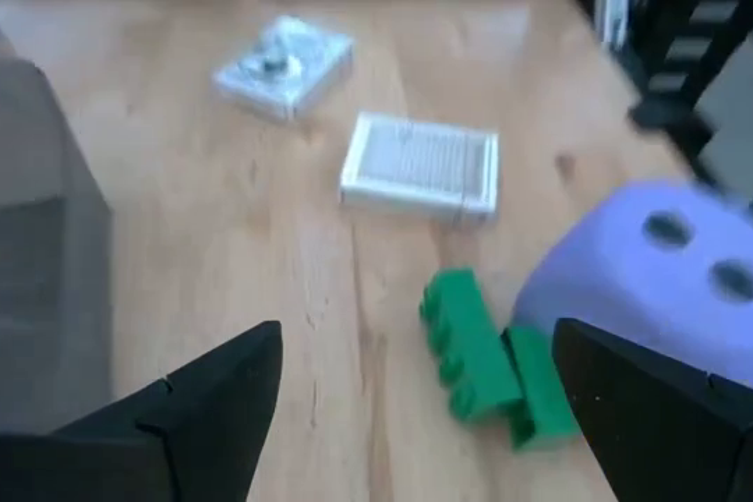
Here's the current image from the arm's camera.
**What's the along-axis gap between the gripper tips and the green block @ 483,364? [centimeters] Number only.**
6.5

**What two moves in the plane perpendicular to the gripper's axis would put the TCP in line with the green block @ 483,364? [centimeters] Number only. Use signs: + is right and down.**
(3.6, 5.2)

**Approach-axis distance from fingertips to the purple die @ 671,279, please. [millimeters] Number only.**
45

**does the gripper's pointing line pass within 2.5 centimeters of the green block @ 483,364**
no

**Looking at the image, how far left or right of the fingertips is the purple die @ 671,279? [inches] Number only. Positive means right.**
3.6

